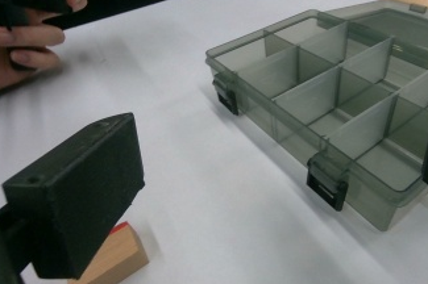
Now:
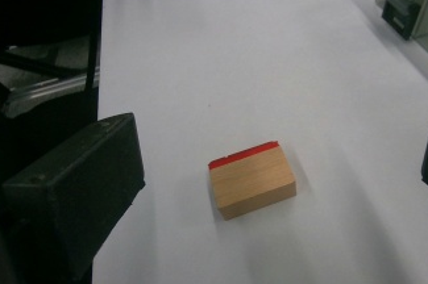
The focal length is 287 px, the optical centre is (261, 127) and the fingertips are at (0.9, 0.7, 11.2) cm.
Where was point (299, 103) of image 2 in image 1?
[155, 183]
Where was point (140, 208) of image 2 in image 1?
out of view
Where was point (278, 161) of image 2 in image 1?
[122, 239]
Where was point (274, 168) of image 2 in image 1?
[117, 248]
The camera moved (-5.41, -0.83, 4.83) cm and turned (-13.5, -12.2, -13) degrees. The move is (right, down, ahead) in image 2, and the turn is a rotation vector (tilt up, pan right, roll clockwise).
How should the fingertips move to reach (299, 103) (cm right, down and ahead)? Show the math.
Match in image 1: (155, 183)
Lens distortion: small
Without the rotation = (155, 183) rotated by (13.5, 12.2, 13) degrees = (219, 97)
Disparity in x = 219 - 299 = -80 px
Pixels from centre = 219 - 261 = -42 px
Depth = (focal length * move right - pixels from centre * move ahead) / disparity = (287 * (-5.41) - (-42) * 4.83) / (-80) = (-1552.67 - (-202.86)) / (-80) = -1349.81 / (-80) = 16.9 cm
Right of the camera = (x - centre x) * depth / focal length = (299 - 261) * 16.9 / 287 = 2.2 cm
Down from the camera = (y - centre y) * depth / focal length = (103 - 127) * 16.9 / 287 = -1.4 cm
From the fingertips = (right, down, depth) - fingertips = (2.2, -1.4, 16.9) - (0.9, 0.7, 11.2) = (1.3, -2.1, 5.7) cm
Between the fingers? no
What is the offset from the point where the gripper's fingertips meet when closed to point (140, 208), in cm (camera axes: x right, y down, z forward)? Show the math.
Match in image 1: out of view, so can't triangulate
Depth ~ 14.0 cm
Right of the camera = (x - centre x) * depth / focal length = (140 - 261) * 14.0 / 287 = -5.9 cm
Down from the camera = (y - centre y) * depth / focal length = (208 - 127) * 14.0 / 287 = 4.0 cm
From the fingertips = (right, down, depth) - fingertips = (-5.9, 4.0, 14.0) - (0.9, 0.7, 11.2) = (-6.8, 3.3, 2.8) cm
Between the fingers? no
